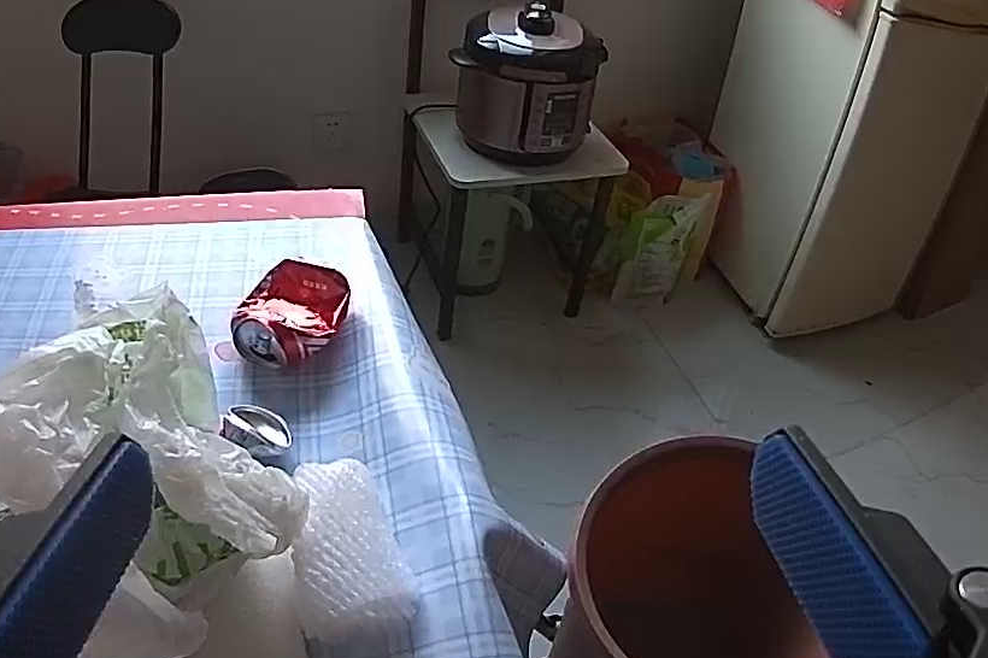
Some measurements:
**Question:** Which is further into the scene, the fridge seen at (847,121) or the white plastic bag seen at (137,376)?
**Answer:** the fridge

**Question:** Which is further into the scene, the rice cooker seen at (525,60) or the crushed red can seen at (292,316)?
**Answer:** the rice cooker

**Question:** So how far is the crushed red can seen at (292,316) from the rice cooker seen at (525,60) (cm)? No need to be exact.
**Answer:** 85 cm

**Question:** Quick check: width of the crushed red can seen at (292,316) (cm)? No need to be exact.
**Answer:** 10 cm

